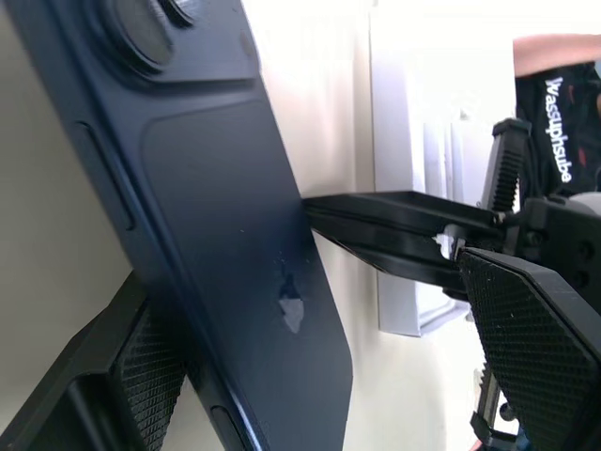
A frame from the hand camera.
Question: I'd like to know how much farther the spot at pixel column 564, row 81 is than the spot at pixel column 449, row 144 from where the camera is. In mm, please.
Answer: Approx. 560 mm

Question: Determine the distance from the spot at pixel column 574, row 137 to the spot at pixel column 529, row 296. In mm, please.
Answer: Approx. 988 mm

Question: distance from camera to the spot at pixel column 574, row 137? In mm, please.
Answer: Approx. 836 mm

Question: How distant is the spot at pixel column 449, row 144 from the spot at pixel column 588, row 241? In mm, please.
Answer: Approx. 162 mm

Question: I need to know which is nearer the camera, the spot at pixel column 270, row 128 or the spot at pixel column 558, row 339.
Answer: The spot at pixel column 558, row 339

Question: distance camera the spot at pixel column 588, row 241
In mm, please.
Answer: Approx. 117 mm

